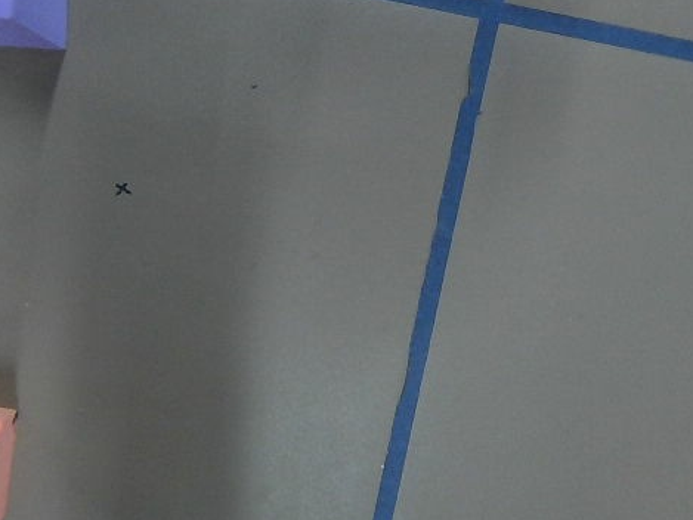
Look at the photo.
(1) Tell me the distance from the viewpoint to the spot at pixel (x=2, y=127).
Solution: 13.5 inches.
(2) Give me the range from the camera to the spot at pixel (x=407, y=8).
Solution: 13.5 inches.
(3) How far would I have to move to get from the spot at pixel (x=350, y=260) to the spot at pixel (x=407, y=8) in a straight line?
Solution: 5.2 inches.
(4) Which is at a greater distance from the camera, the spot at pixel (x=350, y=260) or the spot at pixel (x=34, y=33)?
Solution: The spot at pixel (x=350, y=260).
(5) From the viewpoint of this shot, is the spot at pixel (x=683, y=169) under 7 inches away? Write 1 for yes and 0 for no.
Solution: 0
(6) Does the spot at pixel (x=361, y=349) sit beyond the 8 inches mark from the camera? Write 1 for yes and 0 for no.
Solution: 1
